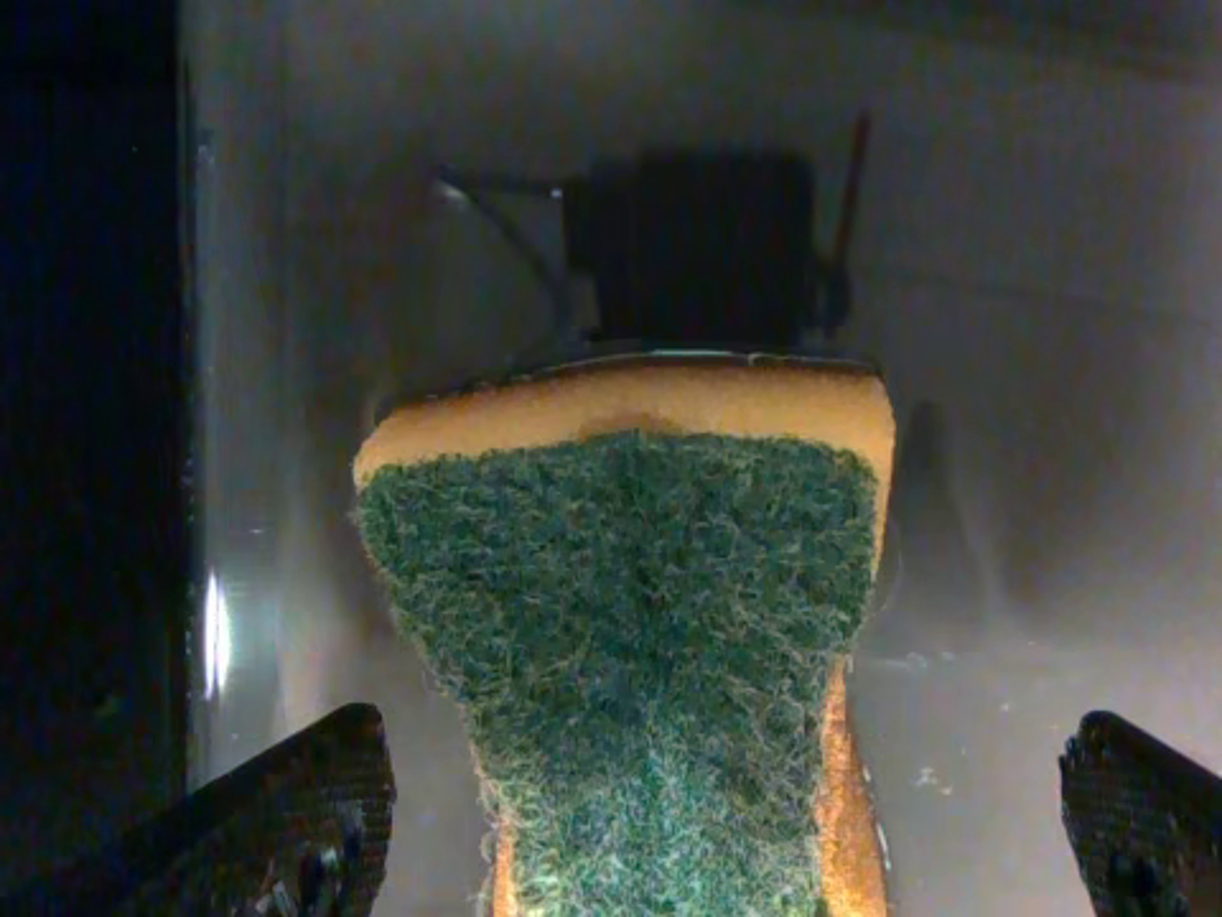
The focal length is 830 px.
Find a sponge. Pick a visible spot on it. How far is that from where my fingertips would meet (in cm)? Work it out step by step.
Where the fingertips would meet: pixel (721, 752), depth ≈ 9.5 cm
Sponge: pixel (617, 513), depth ≈ 7.8 cm
Ahead = object depth - fingertip depth = 7.8 - 9.5 = -1.7 cm
Right of the fingertips ≈ -1.0 cm
Down from the fingertips ≈ -2.9 cm
Total distance = √(ahead² + right² + down²) = √((-1.7)² + (-1.0)² + (-2.9)²) = 3.5 cm
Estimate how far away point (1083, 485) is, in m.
0.110
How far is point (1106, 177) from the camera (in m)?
0.100
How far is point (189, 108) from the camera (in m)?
0.092
